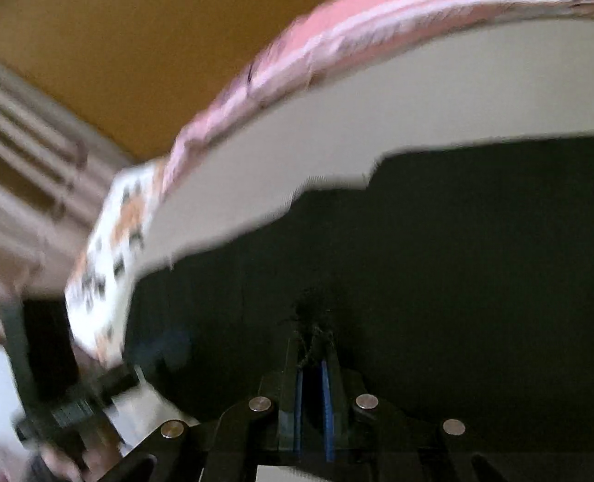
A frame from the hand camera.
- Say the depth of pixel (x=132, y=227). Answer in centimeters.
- around 68.7 cm
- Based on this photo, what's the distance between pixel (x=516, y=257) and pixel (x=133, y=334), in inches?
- around 16.0 in
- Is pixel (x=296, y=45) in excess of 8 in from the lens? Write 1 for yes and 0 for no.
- 1
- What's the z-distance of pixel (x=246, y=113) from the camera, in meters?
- around 0.522 m
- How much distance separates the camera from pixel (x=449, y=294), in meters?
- around 0.141 m
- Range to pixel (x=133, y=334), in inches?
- around 12.5 in
